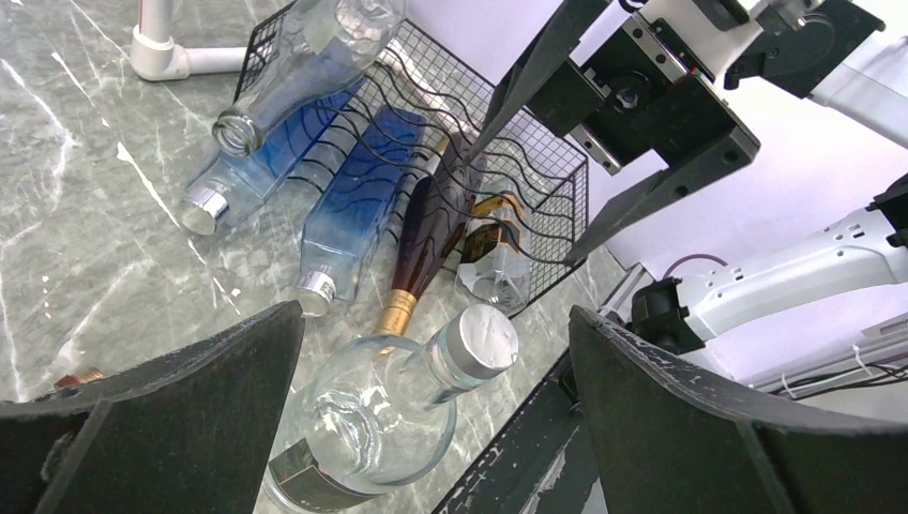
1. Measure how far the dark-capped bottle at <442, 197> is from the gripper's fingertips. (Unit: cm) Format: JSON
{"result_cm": 38.6}
